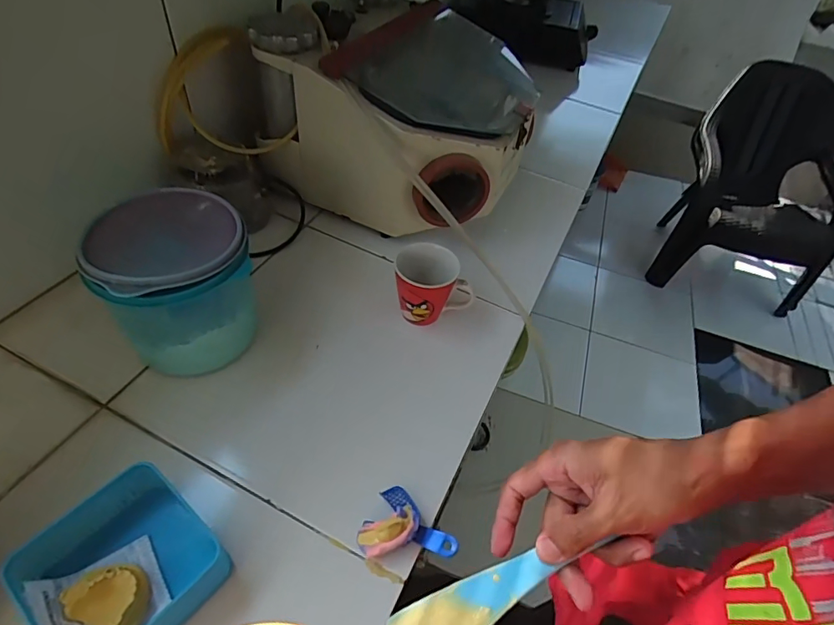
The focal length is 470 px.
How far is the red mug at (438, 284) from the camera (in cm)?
66.2
